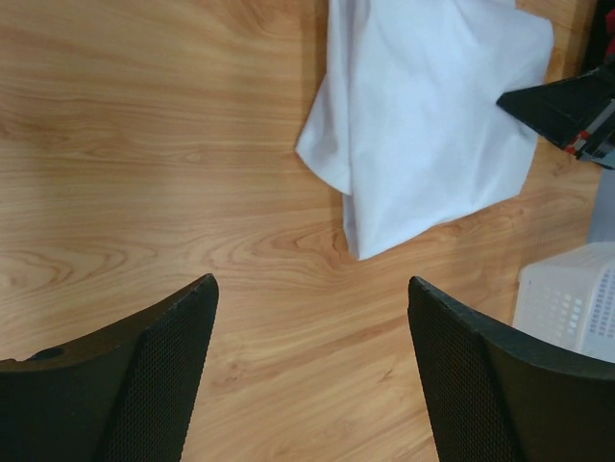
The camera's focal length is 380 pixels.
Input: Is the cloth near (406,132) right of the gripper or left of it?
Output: Right.
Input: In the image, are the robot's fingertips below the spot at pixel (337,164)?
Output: Yes.
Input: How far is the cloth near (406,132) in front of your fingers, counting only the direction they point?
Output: About 18.3 centimeters.
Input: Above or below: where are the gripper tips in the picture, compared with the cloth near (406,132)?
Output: Below.
